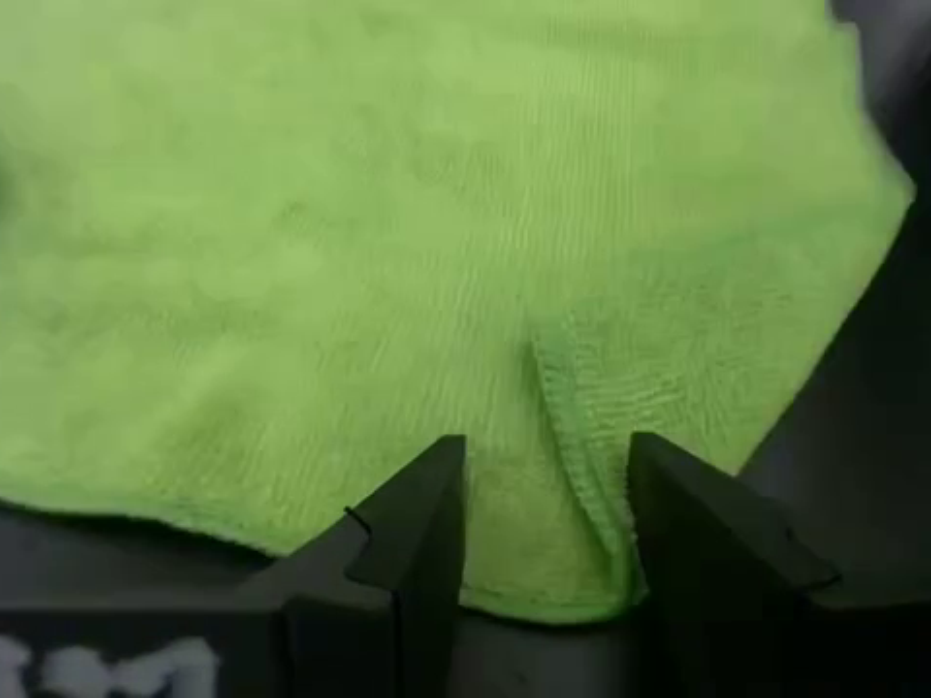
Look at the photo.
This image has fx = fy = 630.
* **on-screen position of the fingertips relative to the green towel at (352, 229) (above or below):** Below
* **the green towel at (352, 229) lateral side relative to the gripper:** Left
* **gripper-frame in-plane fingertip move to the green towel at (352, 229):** Left: 0.042m and up: 0.031m
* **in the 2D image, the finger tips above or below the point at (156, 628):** Above
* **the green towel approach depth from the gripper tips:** 0.052m
